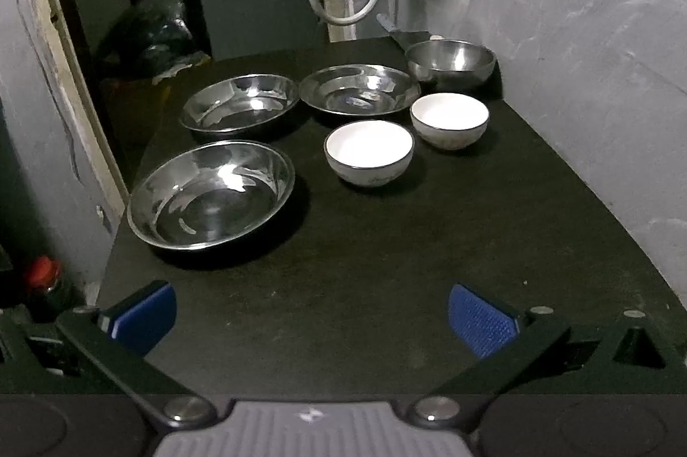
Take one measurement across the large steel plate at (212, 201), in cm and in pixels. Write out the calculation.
Real span ≈ 16.2 cm
Edge pixels: (130, 222), (294, 168)
Span in the image = √((294 - 130)² + (222 - 168)²) = 173 px
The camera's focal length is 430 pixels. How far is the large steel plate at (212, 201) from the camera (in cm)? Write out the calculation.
Depth = focal length × real span / span in the image = 430 × 16.2 / 173 = 40.3 cm
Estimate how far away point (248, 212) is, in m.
0.387
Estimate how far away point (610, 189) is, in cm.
34.5
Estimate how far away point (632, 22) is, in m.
0.266
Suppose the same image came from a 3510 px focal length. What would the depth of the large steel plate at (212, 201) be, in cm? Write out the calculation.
Depth = focal length × real span / span in the image = 3510 × 16.2 / 173 = 328.7 cm
